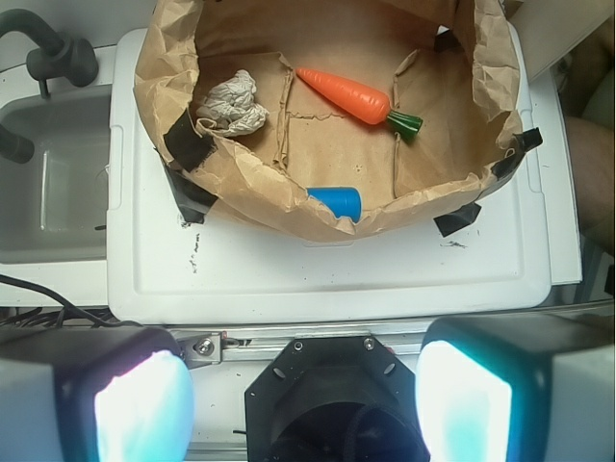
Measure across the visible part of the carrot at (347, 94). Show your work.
Real size ≈ 12.4 cm
Edge pixels: (298, 69), (417, 129)
Apparent size = √((417 − 298)² + (129 − 69)²) = 133 px
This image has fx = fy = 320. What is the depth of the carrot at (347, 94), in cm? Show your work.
Depth = focal length × real size ÷ apparent size = 320 × 12.4 ÷ 133 = 29.8 cm
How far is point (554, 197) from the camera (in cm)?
28.6
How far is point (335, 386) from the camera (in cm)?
22.8
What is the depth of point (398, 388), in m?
0.25
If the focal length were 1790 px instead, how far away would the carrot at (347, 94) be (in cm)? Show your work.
Depth = focal length × real size ÷ apparent size = 1790 × 12.4 ÷ 133 = 166.9 cm
